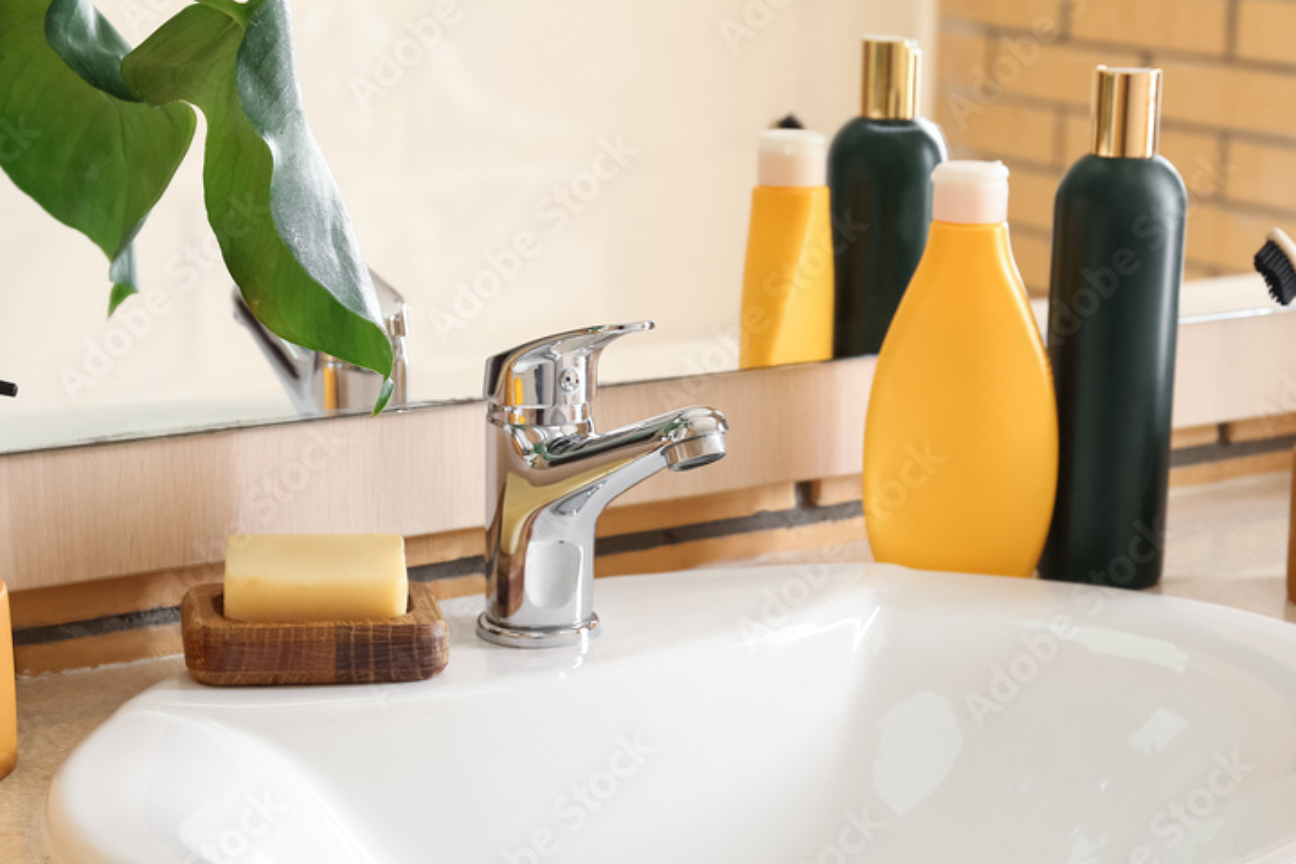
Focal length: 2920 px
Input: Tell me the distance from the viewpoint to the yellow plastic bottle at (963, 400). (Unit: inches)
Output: 47.2 inches
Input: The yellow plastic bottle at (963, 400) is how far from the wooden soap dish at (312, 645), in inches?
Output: 11.7 inches
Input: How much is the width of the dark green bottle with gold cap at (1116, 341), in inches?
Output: 2.0 inches
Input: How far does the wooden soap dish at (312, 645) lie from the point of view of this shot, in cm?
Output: 108.1 centimeters
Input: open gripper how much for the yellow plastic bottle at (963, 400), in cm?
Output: 7.6 centimeters
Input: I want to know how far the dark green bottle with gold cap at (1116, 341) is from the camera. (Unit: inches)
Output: 47.8 inches
